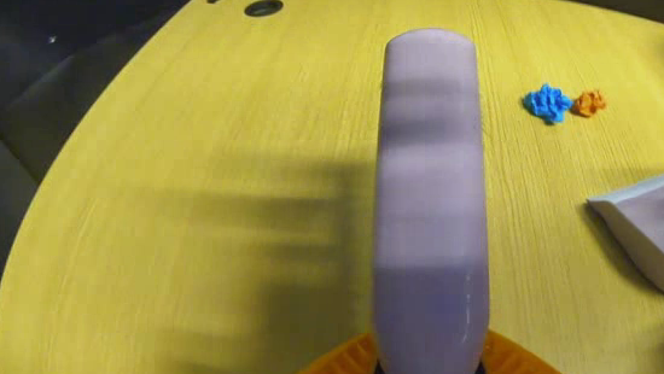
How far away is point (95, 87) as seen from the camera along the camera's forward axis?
16.94 inches

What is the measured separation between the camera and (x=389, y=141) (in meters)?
0.128

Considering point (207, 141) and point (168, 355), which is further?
point (207, 141)

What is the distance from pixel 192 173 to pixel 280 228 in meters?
0.099

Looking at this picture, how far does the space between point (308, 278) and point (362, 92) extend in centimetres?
20.0

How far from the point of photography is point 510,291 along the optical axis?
230mm

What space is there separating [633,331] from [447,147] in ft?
0.750

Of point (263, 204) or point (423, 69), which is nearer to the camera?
point (423, 69)

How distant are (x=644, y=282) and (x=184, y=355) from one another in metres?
0.335

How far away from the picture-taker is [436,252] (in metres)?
0.113

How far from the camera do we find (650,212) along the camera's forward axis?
24.3 cm

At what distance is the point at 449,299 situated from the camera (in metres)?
0.108

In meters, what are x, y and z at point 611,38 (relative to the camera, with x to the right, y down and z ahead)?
(0.389, -0.242, 0.404)

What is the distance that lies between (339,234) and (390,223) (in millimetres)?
151

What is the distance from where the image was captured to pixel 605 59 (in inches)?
14.75

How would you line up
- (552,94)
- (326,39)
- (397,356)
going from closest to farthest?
(397,356) → (552,94) → (326,39)

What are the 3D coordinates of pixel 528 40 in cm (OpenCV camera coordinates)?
(23.4, -20.6, 39.7)

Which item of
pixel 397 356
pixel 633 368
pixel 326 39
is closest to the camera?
pixel 397 356

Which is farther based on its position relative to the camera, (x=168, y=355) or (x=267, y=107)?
(x=267, y=107)

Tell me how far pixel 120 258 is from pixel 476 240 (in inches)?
10.56

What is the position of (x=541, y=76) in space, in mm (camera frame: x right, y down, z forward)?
(223, -136, 356)

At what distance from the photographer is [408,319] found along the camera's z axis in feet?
0.356

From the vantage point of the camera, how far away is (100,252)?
27.2 cm
